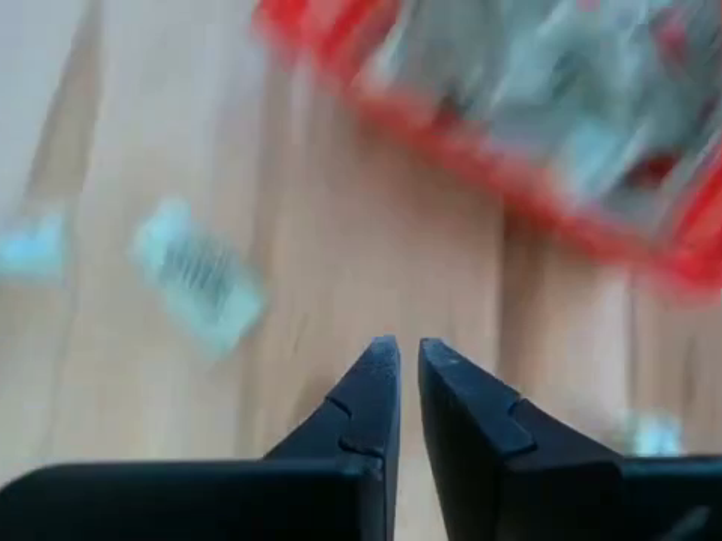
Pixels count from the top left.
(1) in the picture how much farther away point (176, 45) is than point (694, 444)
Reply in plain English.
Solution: Around 7.2 centimetres, I think.
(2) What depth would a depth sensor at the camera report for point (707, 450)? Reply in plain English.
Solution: Point (707, 450) sits about 15.5 centimetres away.
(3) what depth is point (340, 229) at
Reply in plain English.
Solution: Maybe 19.4 centimetres.
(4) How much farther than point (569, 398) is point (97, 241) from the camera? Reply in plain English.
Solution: Close to 4.8 centimetres.
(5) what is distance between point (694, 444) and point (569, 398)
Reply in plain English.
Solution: Looks like 4.0 centimetres.
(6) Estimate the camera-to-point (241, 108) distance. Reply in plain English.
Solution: About 21.4 centimetres.
